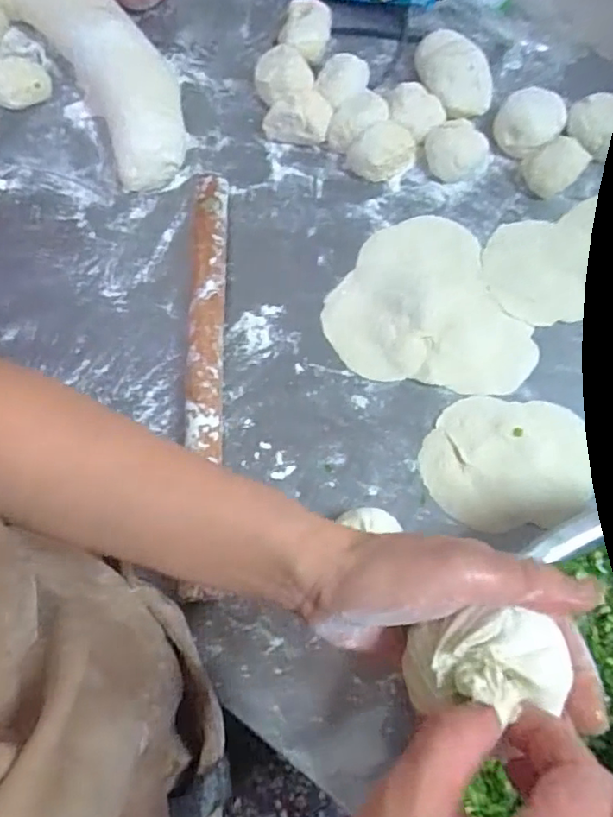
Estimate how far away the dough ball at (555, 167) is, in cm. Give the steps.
Edges: (526, 187), (582, 147)
Actual span ≈ 7.0 cm
Span in pixels = sqrt((582 - 526)^2 + (187 - 147)^2) = 69 px
Focal length ≈ 580 px
Distance from the camera = focal length * actual span / span in pixels = 580 * 7.0 / 69 = 58.8 cm
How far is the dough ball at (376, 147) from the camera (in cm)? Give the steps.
Edges: (346, 152), (416, 152)
Actual span ≈ 7.2 cm
Span in pixels = 416 - 346 = 70 px
Distance from the camera = focal length * actual span / span in pixels = 580 * 7.2 / 70 = 59.7 cm
